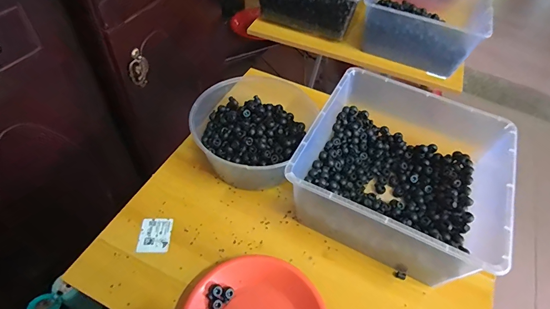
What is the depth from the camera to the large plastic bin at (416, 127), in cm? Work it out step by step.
Opposite edges: (286, 165), (513, 245)
True span parallel to the image plane ≈ 41.4 cm
Apparent span = √((513 − 286)² + (245 − 165)²) = 241 px
Focal length ≈ 340 px
Depth = focal length × true span / apparent span = 340 × 41.4 / 241 = 58.4 cm
